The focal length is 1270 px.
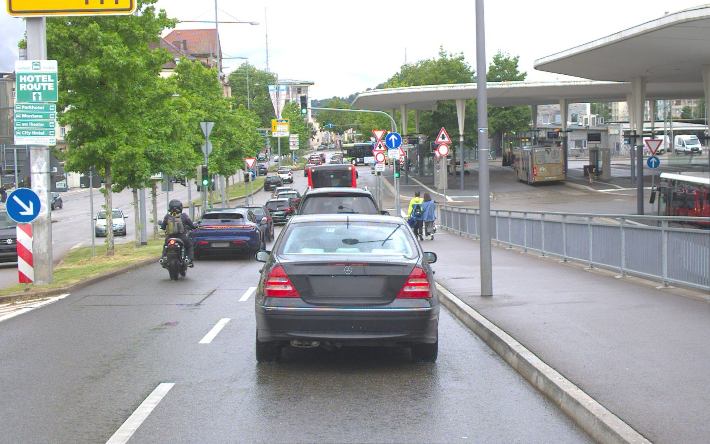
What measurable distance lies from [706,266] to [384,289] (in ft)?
22.5

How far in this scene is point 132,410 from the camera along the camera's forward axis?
9.26 m

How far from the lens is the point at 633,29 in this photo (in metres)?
43.1

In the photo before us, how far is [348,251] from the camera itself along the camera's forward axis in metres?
11.4

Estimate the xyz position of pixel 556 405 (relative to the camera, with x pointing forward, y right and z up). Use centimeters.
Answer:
(955, 154, -141)

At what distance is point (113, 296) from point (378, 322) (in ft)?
34.3

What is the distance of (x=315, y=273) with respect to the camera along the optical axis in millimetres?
10803

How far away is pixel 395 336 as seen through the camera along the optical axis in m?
10.8

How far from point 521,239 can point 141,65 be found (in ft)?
35.0

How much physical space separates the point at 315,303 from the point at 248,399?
1215 millimetres

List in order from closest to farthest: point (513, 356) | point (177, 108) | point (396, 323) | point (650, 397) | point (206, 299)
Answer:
point (650, 397) → point (396, 323) → point (513, 356) → point (206, 299) → point (177, 108)

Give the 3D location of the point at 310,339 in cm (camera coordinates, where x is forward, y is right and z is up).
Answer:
(1087, -37, -104)

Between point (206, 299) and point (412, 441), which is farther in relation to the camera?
point (206, 299)

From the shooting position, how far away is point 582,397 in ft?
29.2

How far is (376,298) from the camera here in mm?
10829

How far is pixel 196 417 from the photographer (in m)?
8.96

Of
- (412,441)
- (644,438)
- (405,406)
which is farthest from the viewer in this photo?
(405,406)

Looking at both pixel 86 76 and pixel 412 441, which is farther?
pixel 86 76

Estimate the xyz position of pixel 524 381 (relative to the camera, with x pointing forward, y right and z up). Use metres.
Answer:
(10.71, 1.45, -1.38)

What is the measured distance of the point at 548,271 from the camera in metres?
22.9

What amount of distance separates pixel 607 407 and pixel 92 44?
26636 millimetres

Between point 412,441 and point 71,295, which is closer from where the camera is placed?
point 412,441

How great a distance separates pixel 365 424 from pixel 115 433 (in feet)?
5.55
